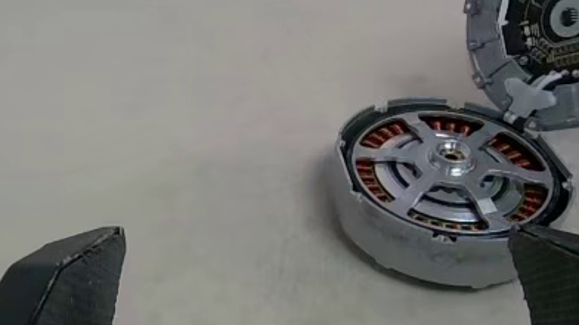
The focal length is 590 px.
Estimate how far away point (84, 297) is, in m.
0.082
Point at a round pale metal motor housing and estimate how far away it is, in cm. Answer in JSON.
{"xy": [434, 179], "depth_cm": 21.2}
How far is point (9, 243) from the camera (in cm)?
21.4
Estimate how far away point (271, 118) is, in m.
0.280
